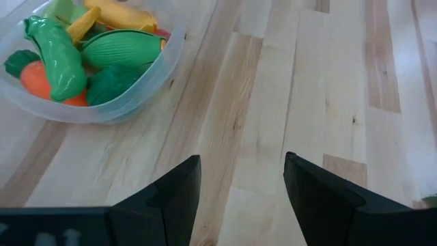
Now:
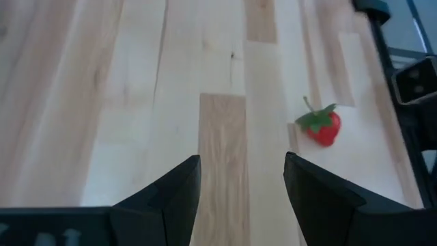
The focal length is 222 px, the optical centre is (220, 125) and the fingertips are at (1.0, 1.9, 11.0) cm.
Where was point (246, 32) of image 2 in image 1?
[368, 98]
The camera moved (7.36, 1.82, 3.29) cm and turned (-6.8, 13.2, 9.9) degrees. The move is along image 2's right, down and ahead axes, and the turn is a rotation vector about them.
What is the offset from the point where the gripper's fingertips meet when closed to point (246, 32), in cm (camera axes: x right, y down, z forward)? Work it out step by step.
In image 1: (368, 98)
Lens distortion: small
Without the rotation = (368, 98) rotated by (6.8, -13.2, -9.9) degrees = (298, 56)
Disparity in x = 298 - 246 = 52 px
Pixels from centre = 298 - 220 = 78 px
Depth = (focal length * move right - pixels from centre * move ahead) / disparity = (222 * 7.36 - 78 * 3.29) / 52 = (1633.92 - 256.62) / 52 = 1377.3 / 52 = 26.5 cm
Right of the camera = (x - centre x) * depth / focal length = (246 - 220) * 26.5 / 222 = 3.1 cm
Down from the camera = (y - centre y) * depth / focal length = (32 - 125) * 26.5 / 222 = -11.1 cm
From the fingertips = (right, down, depth) - fingertips = (3.1, -11.1, 26.5) - (1.0, 1.9, 11.0) = (2.1, -13.0, 15.5) cm
Is that point where the fingertips would close? no
